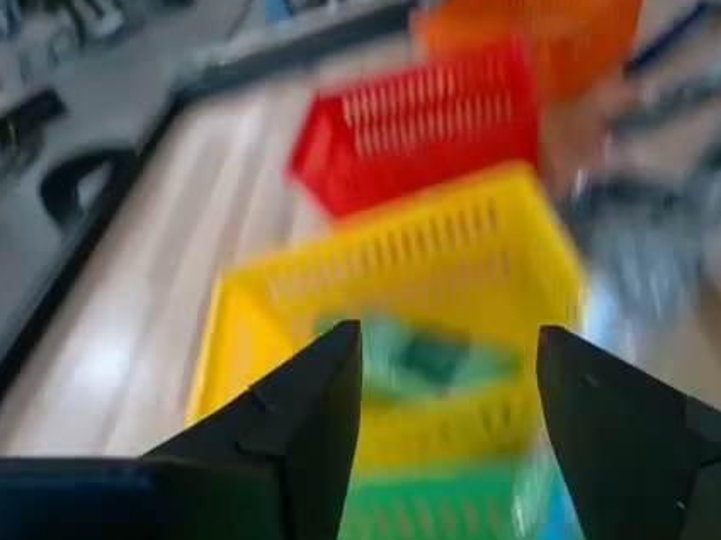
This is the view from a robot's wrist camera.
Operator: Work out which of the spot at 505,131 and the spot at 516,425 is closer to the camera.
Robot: the spot at 516,425
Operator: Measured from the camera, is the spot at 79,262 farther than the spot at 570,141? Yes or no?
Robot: yes
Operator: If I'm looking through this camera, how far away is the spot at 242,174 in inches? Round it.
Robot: 19 inches
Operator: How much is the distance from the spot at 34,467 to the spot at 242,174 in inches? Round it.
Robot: 19 inches
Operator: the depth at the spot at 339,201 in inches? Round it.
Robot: 13 inches
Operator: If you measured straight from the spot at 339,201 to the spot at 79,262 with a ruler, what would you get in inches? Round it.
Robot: 10 inches
